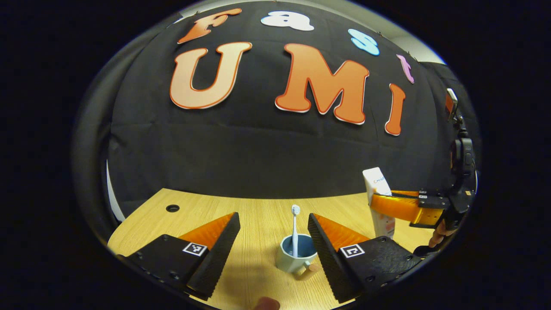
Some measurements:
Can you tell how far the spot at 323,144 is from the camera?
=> 49.9 centimetres
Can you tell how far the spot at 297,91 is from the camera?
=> 42.7 centimetres
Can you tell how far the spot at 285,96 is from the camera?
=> 42.9 centimetres
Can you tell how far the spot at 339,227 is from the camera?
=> 10.4 centimetres
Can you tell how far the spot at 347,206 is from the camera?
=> 52.2 centimetres
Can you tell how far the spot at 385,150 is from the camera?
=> 55.4 centimetres
